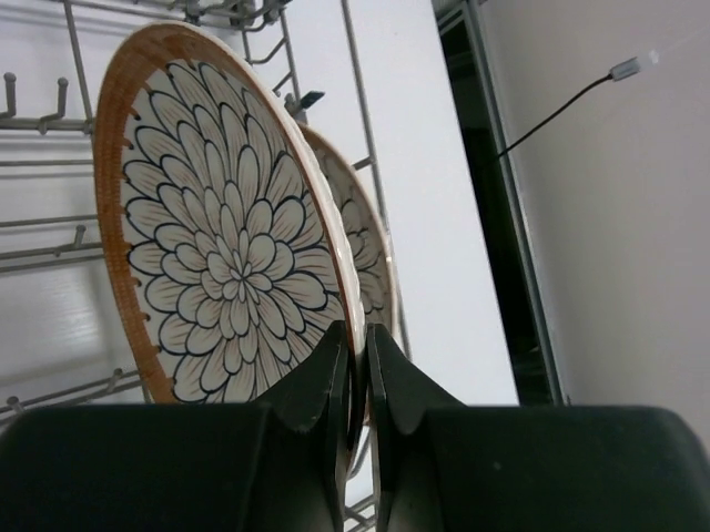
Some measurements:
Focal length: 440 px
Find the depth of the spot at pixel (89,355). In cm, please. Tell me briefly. Maybe 32.5 cm.
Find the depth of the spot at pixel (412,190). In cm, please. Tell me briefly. Maybe 54.2 cm.
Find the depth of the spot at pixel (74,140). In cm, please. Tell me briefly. Maybe 33.1 cm.
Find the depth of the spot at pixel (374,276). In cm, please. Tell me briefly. Maybe 22.4 cm.
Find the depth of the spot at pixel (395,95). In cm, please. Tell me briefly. Maybe 54.4 cm.
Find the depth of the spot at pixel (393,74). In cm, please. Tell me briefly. Maybe 54.7 cm.
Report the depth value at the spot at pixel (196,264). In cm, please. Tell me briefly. About 23.3 cm.
